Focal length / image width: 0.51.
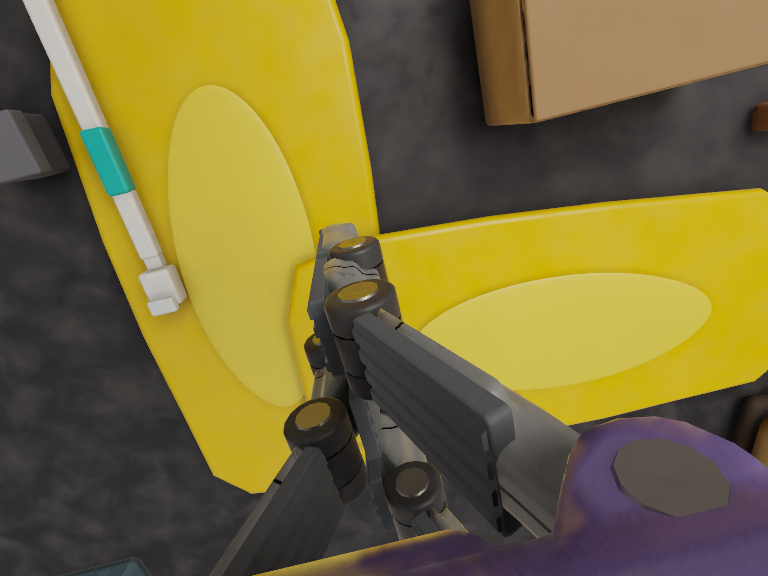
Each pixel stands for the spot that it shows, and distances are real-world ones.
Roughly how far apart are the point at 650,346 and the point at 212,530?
54.2 centimetres

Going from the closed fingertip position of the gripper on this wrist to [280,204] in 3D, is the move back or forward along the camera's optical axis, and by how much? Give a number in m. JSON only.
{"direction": "forward", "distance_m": 0.194}

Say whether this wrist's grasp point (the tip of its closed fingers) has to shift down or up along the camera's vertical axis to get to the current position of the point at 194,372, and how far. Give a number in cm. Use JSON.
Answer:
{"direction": "down", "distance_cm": 6.6}

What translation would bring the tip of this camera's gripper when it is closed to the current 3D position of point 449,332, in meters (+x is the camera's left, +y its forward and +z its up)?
(-0.072, 0.236, -0.026)

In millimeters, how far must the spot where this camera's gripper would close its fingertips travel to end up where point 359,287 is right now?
66

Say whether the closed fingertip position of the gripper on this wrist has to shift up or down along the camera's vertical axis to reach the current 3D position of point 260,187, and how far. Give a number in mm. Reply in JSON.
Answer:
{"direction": "up", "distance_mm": 100}

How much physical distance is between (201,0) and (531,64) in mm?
236

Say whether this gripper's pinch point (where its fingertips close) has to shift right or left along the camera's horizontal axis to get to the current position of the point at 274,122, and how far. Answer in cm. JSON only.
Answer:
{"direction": "left", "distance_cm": 7.8}

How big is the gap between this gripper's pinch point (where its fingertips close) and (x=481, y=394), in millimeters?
101

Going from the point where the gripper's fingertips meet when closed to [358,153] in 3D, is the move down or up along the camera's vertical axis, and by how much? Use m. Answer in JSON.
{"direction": "up", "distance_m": 0.129}

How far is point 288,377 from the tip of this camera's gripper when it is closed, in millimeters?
277

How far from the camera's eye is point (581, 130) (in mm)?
358

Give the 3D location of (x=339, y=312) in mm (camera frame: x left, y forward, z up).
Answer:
(8, 76, -5)

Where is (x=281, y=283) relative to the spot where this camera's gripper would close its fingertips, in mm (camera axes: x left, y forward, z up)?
(83, 218, 20)

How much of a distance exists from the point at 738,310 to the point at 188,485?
24.75 inches

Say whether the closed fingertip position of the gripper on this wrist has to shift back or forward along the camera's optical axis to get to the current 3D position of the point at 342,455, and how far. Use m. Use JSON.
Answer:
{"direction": "back", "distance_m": 0.056}

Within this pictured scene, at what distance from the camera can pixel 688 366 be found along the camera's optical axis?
43.9 centimetres

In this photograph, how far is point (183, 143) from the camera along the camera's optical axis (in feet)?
1.040

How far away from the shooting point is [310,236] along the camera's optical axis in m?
0.353

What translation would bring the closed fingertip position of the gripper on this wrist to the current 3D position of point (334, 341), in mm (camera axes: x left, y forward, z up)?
(2, -57, 5)
